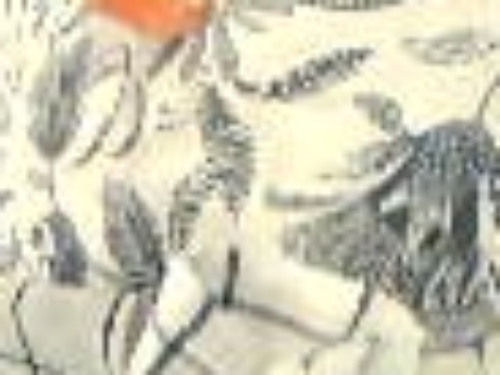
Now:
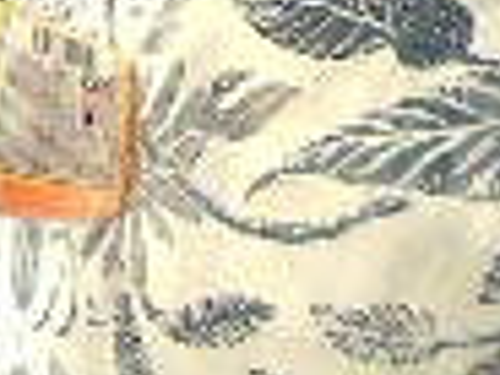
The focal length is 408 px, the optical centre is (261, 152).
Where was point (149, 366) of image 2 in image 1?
[246, 134]
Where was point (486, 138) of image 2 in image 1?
out of view
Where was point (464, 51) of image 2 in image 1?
out of view
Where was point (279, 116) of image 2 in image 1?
out of view
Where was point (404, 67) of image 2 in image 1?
out of view
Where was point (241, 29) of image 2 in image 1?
out of view
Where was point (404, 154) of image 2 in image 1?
out of view
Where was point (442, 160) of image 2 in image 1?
out of view
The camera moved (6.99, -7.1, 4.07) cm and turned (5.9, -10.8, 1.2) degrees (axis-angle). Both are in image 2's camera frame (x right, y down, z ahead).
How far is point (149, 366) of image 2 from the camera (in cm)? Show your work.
Match in image 1: (246, 134)
Lens distortion: too large to triangulate
Depth ≈ 14.0 cm
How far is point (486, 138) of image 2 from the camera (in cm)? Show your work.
Match in image 1: out of view, so can't triangulate
Depth ≈ 8.6 cm
